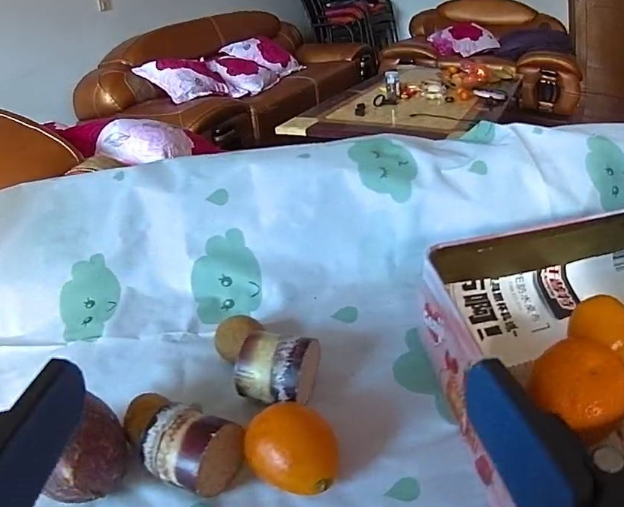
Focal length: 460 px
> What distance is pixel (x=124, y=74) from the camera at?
around 2209 mm
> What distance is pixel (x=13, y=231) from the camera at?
around 282 mm
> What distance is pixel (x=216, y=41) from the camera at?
around 2806 mm
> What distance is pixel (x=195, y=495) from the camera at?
around 166 mm
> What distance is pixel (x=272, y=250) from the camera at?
around 280 mm
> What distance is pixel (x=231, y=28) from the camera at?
around 2965 mm
